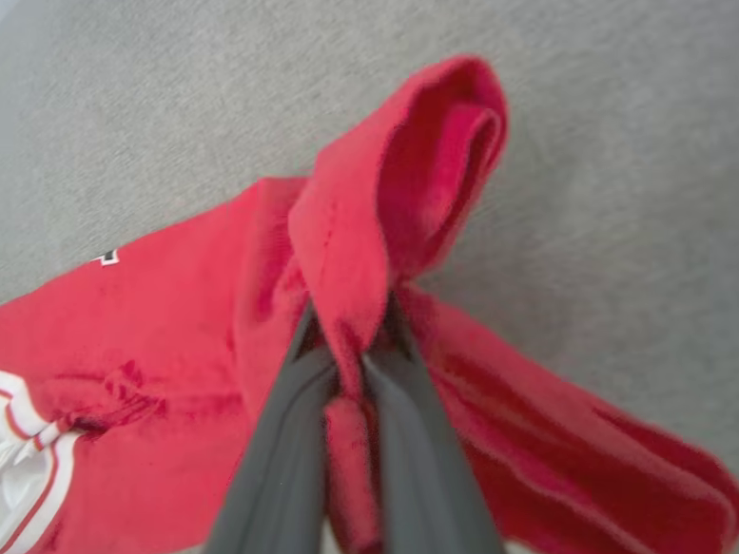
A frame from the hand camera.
In terms of distance from the camera, by what margin does the spot at pixel (x=151, y=92) exceed the spot at pixel (x=552, y=45)?
8.1 centimeters

what is distance between the garment at (x=148, y=353) and the spot at pixel (x=552, y=45)
21.4 centimeters

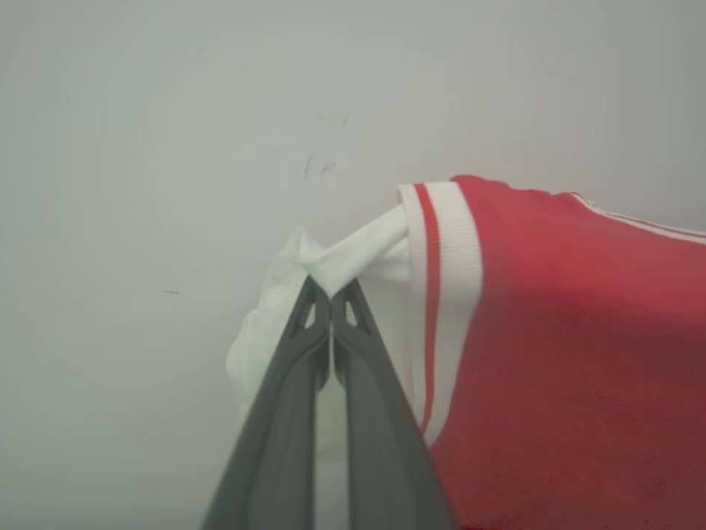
In terms of distance from the camera, by what margin does the spot at pixel (x=151, y=241) exceed the spot at pixel (x=402, y=42)?
3.7 centimeters

what is distance between the spot at pixel (x=80, y=237) and the spot at pixel (x=212, y=264)
10.0 centimeters

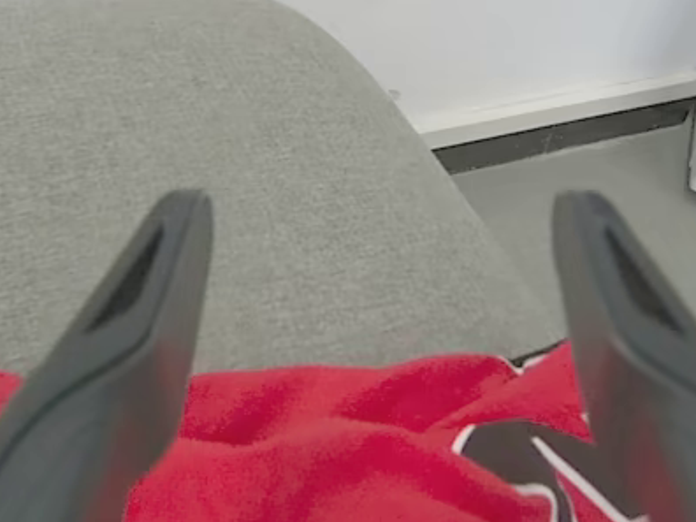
In terms of distance from the camera, by what margin does the spot at pixel (x=431, y=36) exceed the spot at pixel (x=340, y=94)?
31.6 centimeters

what is distance between the spot at pixel (x=431, y=36) and the spot at pixel (x=152, y=340)
63.5 centimeters

